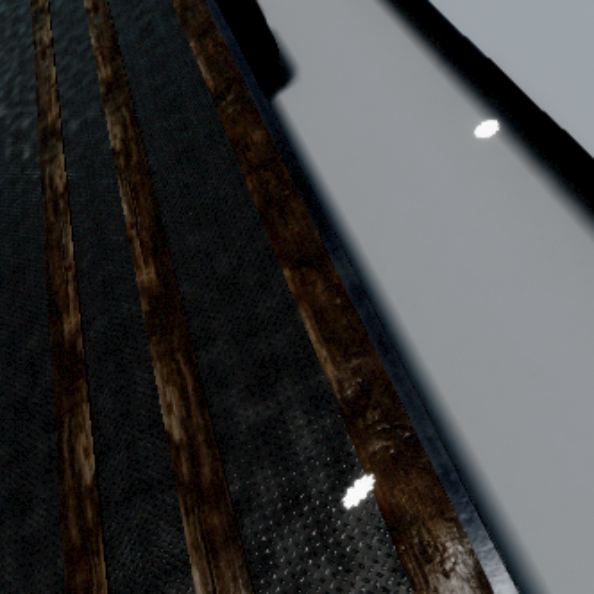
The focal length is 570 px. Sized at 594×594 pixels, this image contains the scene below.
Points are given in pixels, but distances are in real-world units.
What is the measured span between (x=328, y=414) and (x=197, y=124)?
193 cm

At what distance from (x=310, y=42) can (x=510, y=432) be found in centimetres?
434

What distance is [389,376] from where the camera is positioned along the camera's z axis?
192 centimetres

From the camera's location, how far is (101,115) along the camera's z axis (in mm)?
3752

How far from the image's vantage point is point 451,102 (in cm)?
480

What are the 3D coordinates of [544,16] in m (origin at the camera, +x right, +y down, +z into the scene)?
(1.46, -1.66, 4.18)

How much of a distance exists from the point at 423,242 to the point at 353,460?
2.61 metres

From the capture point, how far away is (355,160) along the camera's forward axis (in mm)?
4904

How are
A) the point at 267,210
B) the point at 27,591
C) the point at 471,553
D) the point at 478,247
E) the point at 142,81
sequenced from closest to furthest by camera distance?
the point at 471,553 → the point at 27,591 → the point at 267,210 → the point at 142,81 → the point at 478,247

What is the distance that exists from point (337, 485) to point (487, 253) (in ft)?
8.33

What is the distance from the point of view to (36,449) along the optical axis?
2.38m

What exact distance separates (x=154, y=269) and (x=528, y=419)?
2.13 metres

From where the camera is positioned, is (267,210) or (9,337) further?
(9,337)

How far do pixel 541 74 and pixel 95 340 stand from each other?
3057 millimetres

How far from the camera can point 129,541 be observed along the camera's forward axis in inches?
76.1

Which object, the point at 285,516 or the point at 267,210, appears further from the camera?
the point at 267,210

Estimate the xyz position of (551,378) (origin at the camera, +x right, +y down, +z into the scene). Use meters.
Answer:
(1.34, 0.47, 3.33)

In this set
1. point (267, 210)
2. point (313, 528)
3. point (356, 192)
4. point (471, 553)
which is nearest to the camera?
point (471, 553)

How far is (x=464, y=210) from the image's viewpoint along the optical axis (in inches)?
165

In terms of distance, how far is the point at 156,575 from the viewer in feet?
5.97

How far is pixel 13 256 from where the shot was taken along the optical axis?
132 inches

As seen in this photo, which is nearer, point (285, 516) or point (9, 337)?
point (285, 516)

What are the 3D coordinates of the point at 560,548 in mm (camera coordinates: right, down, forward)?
(1251, 1224, 2847)
